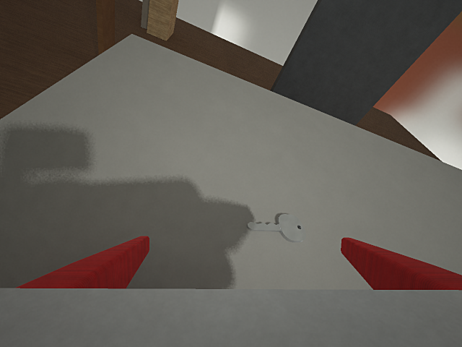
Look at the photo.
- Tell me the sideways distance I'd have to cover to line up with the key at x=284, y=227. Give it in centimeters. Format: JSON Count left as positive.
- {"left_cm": -3.8}
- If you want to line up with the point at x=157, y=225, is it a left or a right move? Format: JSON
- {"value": "left"}
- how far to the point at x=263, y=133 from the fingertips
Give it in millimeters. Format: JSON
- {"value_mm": 197}
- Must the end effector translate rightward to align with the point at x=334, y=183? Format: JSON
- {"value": true}
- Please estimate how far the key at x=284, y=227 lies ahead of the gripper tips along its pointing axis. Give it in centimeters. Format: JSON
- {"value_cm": 6.2}
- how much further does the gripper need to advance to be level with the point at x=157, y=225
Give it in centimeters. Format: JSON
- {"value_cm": 2.8}
